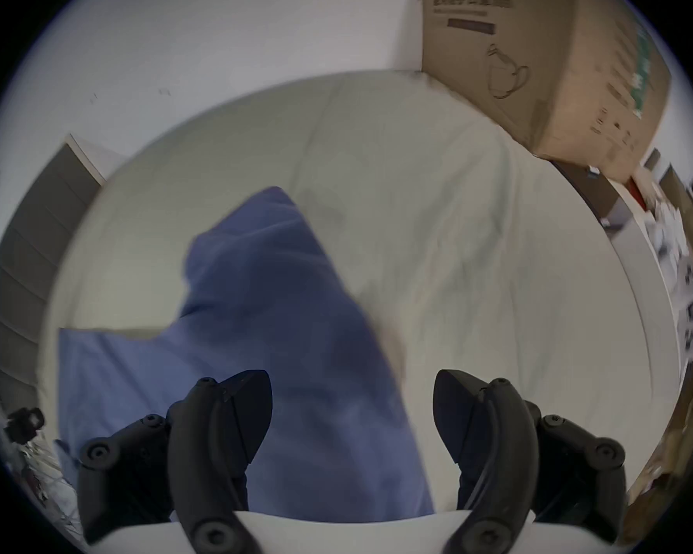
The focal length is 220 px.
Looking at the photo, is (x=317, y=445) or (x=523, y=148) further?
(x=523, y=148)

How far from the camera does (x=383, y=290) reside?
0.535 feet

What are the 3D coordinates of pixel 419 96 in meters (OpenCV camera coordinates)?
(0.156, -0.395, 0.357)

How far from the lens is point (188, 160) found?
32.0cm

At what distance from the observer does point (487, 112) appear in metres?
0.327

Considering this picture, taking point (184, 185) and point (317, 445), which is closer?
point (317, 445)

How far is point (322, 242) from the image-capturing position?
18.8cm

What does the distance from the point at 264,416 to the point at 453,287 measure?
0.161m

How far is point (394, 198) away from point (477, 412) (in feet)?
0.628

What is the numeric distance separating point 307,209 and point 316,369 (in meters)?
0.148

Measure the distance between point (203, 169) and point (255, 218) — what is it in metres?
0.191

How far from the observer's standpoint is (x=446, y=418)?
10.1cm

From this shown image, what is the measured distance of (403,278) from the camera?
0.167 metres

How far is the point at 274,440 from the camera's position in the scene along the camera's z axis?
115 mm

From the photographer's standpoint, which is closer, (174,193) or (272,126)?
(174,193)

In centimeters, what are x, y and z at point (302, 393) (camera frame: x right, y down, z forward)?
(-2.9, 7.6, 13.0)

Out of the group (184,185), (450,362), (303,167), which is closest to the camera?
(450,362)

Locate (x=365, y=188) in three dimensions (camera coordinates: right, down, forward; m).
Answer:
(0.020, -0.091, 0.217)

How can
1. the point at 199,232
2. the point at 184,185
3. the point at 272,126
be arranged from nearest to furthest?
the point at 199,232 → the point at 184,185 → the point at 272,126

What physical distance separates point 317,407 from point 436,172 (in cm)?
25.9

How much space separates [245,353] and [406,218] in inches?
7.07

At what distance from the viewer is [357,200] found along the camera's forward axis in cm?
20.9

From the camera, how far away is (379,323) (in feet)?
0.499
